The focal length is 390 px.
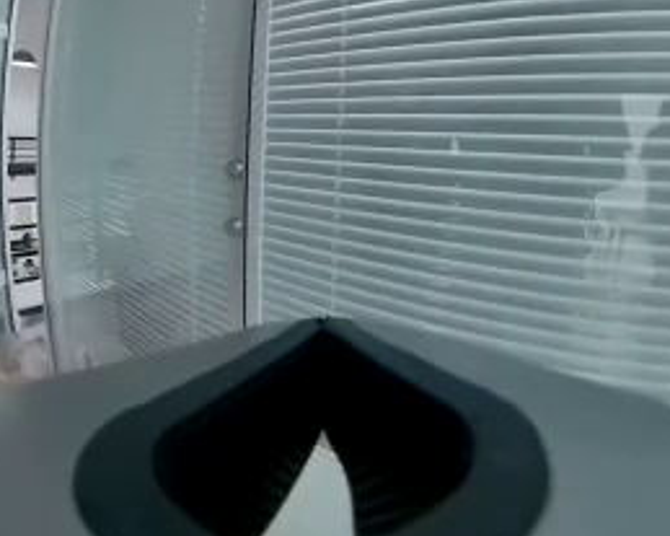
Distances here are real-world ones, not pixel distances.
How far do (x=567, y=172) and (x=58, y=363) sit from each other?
6.136 feet

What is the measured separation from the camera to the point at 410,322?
1.808 feet

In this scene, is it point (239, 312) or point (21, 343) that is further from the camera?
point (21, 343)

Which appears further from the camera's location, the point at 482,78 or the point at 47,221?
the point at 47,221

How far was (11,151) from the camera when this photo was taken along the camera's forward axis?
1768 millimetres

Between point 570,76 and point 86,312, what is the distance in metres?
1.398

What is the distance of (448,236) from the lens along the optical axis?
1.596ft

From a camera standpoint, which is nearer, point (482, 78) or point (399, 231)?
point (482, 78)

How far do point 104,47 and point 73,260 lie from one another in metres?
0.690

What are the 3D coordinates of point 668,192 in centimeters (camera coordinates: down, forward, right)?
(-5.3, 33.6, 35.2)

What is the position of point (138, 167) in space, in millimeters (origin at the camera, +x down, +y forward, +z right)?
(-211, 839, -461)

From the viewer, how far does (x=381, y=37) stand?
452 mm

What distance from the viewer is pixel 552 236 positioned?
41.8cm

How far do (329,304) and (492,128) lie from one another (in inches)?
13.80

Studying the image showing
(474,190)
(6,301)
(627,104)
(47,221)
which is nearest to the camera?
(627,104)

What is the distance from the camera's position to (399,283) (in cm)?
54.2

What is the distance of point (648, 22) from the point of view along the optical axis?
28.5 centimetres

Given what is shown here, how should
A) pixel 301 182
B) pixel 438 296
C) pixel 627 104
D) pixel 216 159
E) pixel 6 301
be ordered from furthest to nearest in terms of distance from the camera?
pixel 6 301
pixel 216 159
pixel 301 182
pixel 438 296
pixel 627 104

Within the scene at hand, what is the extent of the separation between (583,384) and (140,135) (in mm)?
936

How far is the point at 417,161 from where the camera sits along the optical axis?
0.479 m

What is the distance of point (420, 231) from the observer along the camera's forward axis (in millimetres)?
505

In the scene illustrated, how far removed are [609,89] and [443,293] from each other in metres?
0.317

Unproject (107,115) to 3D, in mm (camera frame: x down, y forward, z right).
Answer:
(-362, 889, -607)
